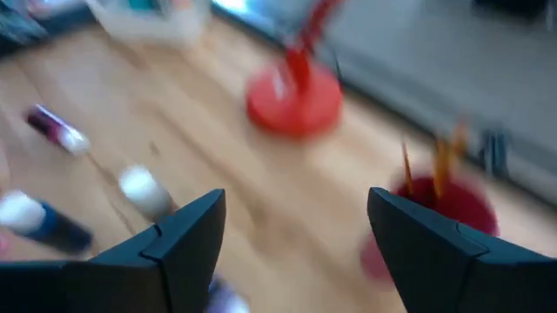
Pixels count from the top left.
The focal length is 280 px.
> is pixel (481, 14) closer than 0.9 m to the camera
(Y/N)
N
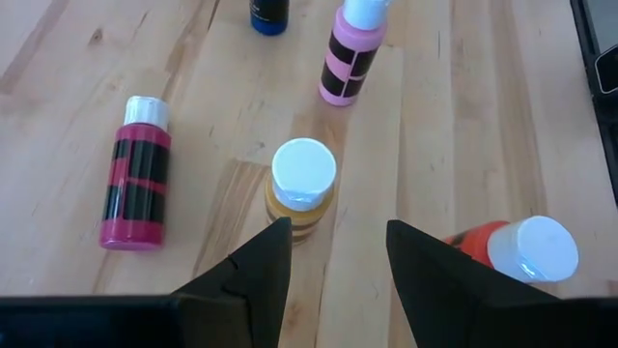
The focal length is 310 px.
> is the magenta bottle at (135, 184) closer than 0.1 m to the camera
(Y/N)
N
